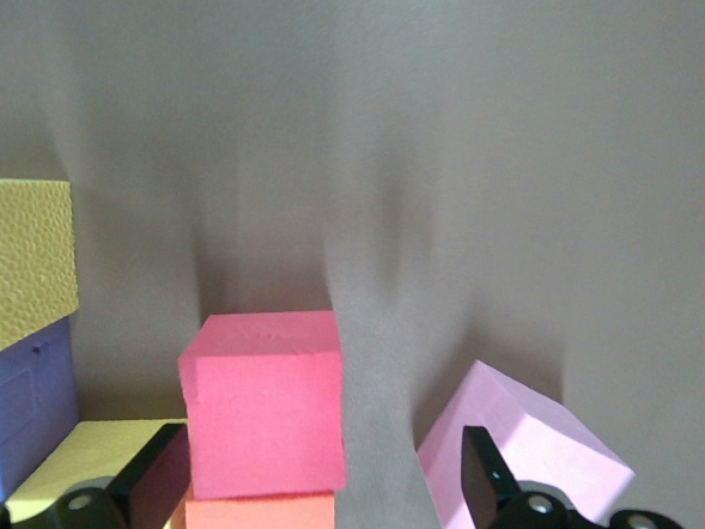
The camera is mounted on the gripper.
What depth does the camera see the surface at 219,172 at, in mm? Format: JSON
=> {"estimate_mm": 216}
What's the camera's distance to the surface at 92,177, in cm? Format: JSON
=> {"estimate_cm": 21.2}
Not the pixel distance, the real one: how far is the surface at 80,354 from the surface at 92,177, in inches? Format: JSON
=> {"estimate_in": 3.4}
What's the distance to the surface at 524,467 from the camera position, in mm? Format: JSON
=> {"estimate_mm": 190}
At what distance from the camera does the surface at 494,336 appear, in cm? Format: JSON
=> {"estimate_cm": 24.2}
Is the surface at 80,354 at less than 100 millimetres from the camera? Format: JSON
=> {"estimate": false}
